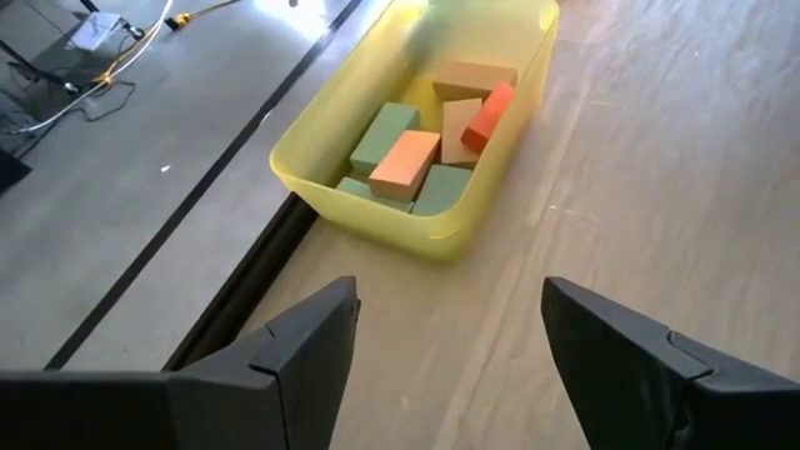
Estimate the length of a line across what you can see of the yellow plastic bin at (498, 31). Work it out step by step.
True span ≈ 13.1 cm
Opposite edges: (344, 62), (514, 147)
Apparent span = √((514 - 344)² + (147 - 62)²) = 190 px
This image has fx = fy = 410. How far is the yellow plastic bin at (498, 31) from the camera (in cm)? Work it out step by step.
Distance = focal length · true span / apparent span = 410 · 13.1 / 190 = 28.3 cm
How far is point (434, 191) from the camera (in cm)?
26.3
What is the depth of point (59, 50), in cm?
240.2
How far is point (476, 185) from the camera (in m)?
0.22
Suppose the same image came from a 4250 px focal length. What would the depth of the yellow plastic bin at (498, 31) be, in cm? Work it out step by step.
Distance = focal length · true span / apparent span = 4250 · 13.1 / 190 = 293.0 cm
